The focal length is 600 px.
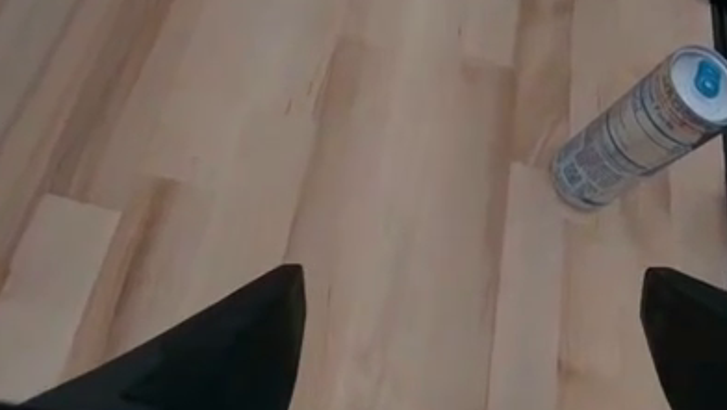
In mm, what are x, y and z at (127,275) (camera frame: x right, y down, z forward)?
(-127, 38, 343)

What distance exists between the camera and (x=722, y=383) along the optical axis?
0.259ft

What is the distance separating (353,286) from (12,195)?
0.192 metres

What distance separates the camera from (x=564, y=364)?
0.379m

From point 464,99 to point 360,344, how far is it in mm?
193

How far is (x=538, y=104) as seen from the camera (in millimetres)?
451

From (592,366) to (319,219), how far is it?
20.2 cm

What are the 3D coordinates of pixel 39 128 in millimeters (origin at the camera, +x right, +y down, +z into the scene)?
(-182, -43, 361)

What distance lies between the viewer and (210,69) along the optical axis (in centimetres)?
39.9

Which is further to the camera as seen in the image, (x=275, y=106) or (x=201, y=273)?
(x=275, y=106)

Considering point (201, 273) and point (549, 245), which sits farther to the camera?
point (549, 245)

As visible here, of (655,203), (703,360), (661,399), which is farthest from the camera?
(655,203)

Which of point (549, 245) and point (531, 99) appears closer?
point (549, 245)

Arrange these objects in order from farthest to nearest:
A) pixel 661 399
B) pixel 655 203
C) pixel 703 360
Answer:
1. pixel 655 203
2. pixel 661 399
3. pixel 703 360

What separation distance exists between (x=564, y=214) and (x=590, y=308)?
0.069 meters

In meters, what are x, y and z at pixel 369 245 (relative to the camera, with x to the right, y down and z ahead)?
(0.005, 0.025, 0.379)

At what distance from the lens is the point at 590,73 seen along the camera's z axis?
1.557ft

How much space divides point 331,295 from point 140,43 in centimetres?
20.0

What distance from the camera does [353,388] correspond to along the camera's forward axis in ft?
1.137

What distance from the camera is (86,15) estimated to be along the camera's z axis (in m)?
0.393

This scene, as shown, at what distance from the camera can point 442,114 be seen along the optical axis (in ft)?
1.400

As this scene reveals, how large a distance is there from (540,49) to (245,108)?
0.786ft

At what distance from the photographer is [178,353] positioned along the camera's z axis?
0.238 feet
